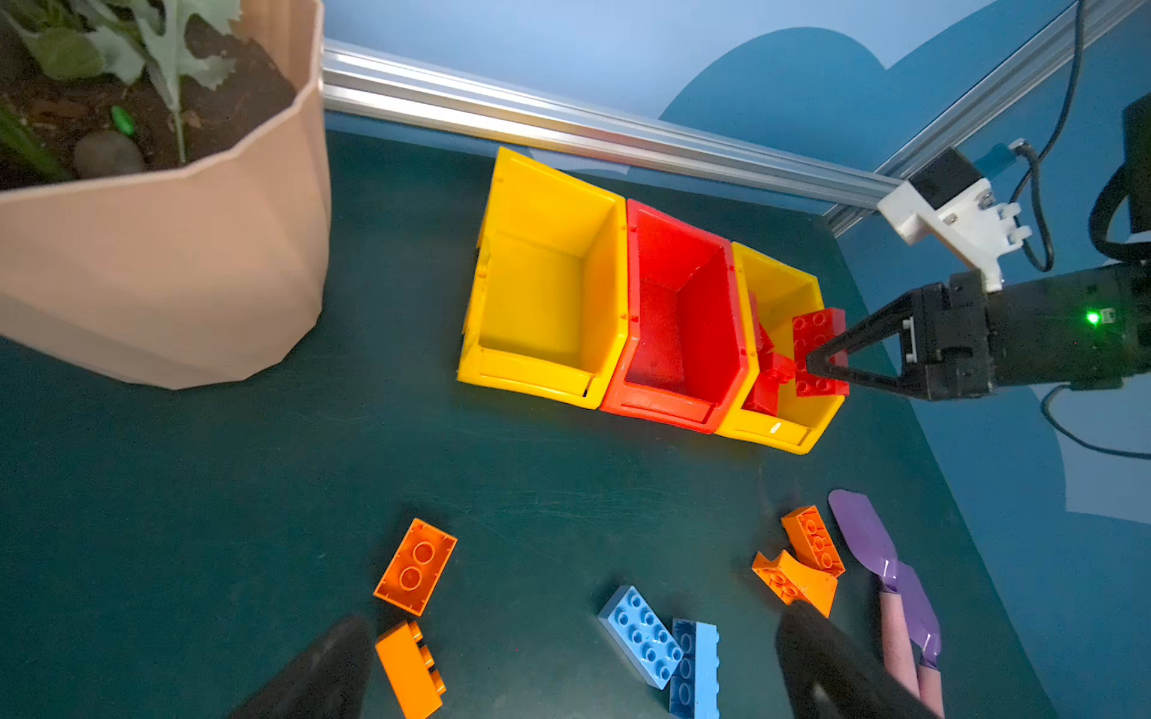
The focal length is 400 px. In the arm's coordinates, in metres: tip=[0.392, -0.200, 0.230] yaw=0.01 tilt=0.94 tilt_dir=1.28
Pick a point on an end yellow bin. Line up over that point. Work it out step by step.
End yellow bin: at (545, 323)
Going straight down, the gripper lands at: (442, 603)
Error right in the picture ≈ 0.069 m
Error up in the picture ≈ 0.219 m
Picture right, in the arm's axes = (cos(yaw), sin(yaw)) = (cos(0.01), sin(0.01)) = (1.000, 0.010)
Picture up, in the arm's axes = (-sin(yaw), cos(yaw)) = (-0.010, 1.000)
Move = error right × picture right + error up × picture up = 0.069 × (1.000, 0.010) + 0.219 × (-0.010, 1.000) = (0.067, 0.220) m
Target = tip + move = (0.392, -0.200) + (0.067, 0.220) = (0.459, 0.020) m
Distance to move = √(0.067² + 0.220²) = 0.230 m
Already lined up (within 0.02 m)? 0.230 ≥ 0.02, so no
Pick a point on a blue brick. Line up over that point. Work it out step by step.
Blue brick: at (629, 620)
Going straight down, the gripper lands at: (442, 603)
Error right in the picture ≈ 0.135 m
Error up in the picture ≈ -0.013 m
Picture right, in the arm's axes = (cos(yaw), sin(yaw)) = (cos(0.01), sin(0.01)) = (1.000, 0.010)
Picture up, in the arm's axes = (-sin(yaw), cos(yaw)) = (-0.010, 1.000)
Move = error right × picture right + error up × picture up = 0.135 × (1.000, 0.010) + (-0.013) × (-0.010, 1.000) = (0.135, -0.012) m
Target = tip + move = (0.392, -0.200) + (0.135, -0.012) = (0.527, -0.212) m
Distance to move = √(0.135² + (-0.012)²) = 0.136 m
Already lined up (within 0.02 m)? 0.136 ≥ 0.02, so no
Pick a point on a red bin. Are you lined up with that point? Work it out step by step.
Red bin: at (681, 370)
Going straight down, the gripper lands at: (442, 603)
Error right in the picture ≈ 0.219 m
Error up in the picture ≈ 0.200 m
Picture right, in the arm's axes = (cos(yaw), sin(yaw)) = (cos(0.01), sin(0.01)) = (1.000, 0.010)
Picture up, in the arm's axes = (-sin(yaw), cos(yaw)) = (-0.010, 1.000)
Move = error right × picture right + error up × picture up = 0.219 × (1.000, 0.010) + 0.200 × (-0.010, 1.000) = (0.217, 0.202) m
Target = tip + move = (0.392, -0.200) + (0.217, 0.202) = (0.609, 0.002) m
Distance to move = √(0.217² + 0.202²) = 0.296 m
Lined up (within 0.02 m)? 0.296 ≥ 0.02, so no
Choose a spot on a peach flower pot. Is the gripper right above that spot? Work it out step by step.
Peach flower pot: at (162, 273)
Going straight down, the gripper lands at: (442, 603)
Error right in the picture ≈ -0.134 m
Error up in the picture ≈ 0.113 m
Picture right, in the arm's axes = (cos(yaw), sin(yaw)) = (cos(0.01), sin(0.01)) = (1.000, 0.010)
Picture up, in the arm's axes = (-sin(yaw), cos(yaw)) = (-0.010, 1.000)
Move = error right × picture right + error up × picture up = -0.134 × (1.000, 0.010) + 0.113 × (-0.010, 1.000) = (-0.135, 0.112) m
Target = tip + move = (0.392, -0.200) + (-0.135, 0.112) = (0.257, -0.088) m
Distance to move = √((-0.135)² + 0.112²) = 0.175 m
Lined up (within 0.02 m)? 0.175 ≥ 0.02, so no
